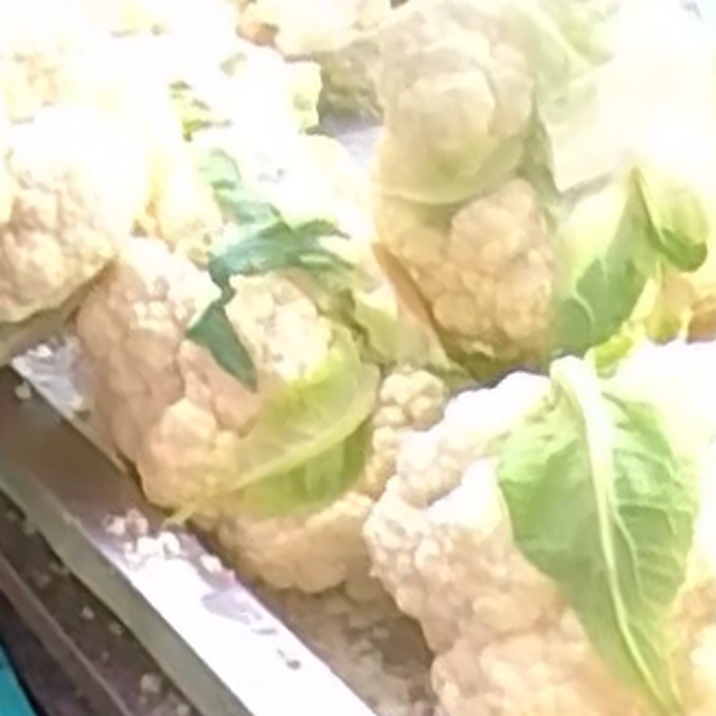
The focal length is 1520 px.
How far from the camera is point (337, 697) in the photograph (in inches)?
17.84

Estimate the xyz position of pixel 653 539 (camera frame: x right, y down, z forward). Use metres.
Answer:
(0.076, 0.047, 0.395)

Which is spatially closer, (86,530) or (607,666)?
(607,666)

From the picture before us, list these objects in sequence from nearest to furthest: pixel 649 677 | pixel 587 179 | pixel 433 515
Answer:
pixel 649 677 → pixel 433 515 → pixel 587 179

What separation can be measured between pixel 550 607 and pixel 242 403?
0.14 m

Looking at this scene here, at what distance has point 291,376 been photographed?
0.51 m

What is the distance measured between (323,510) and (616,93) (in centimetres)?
16.7

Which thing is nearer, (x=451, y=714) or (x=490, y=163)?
(x=451, y=714)

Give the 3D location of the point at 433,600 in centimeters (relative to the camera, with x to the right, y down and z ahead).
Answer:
(2.3, 7.3, 45.6)

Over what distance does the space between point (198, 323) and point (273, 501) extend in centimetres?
6.4

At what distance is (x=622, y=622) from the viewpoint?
394mm

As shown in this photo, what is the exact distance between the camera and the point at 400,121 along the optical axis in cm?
51.1

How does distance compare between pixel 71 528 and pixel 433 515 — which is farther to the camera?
pixel 71 528

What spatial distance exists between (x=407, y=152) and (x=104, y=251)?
0.11m

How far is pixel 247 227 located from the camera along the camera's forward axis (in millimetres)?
522

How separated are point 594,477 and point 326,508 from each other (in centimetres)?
12.7

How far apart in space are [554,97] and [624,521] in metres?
0.16

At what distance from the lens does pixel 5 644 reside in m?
0.71

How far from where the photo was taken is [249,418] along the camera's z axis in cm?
50.6

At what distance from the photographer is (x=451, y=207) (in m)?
0.52

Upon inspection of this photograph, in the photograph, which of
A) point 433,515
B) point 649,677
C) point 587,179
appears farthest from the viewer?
point 587,179

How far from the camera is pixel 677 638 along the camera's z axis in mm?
396

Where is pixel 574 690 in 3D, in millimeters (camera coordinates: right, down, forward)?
(58, 90, 412)
